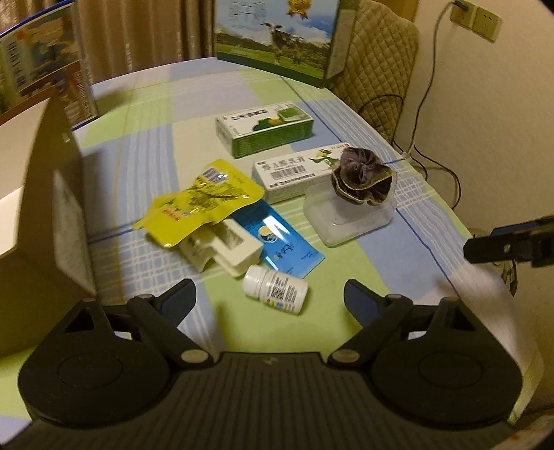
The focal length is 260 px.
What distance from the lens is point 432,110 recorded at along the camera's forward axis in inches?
26.45

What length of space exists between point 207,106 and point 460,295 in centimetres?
43.8

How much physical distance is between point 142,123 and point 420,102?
0.835 meters

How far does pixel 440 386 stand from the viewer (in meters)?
0.040

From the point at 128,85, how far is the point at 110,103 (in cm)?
7.9

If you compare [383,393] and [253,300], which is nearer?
[383,393]

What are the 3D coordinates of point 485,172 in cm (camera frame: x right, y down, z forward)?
(62.9, -13.7, 55.4)

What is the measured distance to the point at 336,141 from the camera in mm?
348

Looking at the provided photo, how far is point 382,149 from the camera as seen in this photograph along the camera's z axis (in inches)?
13.71

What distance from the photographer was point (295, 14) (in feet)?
1.189

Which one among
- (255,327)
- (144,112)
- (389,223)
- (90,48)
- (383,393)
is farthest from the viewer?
(90,48)

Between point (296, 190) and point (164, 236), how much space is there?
14.4 cm

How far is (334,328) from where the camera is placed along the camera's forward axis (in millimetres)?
192

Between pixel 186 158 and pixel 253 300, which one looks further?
pixel 186 158

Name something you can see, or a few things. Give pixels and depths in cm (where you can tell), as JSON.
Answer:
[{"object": "dark scrunchie", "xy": [362, 180], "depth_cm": 21.7}, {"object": "brown cardboard box", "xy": [42, 194]}, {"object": "yellow pouch", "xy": [199, 203], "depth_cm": 20.9}, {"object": "clear plastic tub", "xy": [346, 218]}, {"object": "blue sachet", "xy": [282, 248], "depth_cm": 23.0}, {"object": "checked tablecloth", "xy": [145, 114], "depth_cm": 35.9}]

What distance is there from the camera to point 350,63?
60.0cm

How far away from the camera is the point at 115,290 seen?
0.635 ft

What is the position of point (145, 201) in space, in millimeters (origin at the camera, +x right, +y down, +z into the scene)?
(-136, -18, 255)
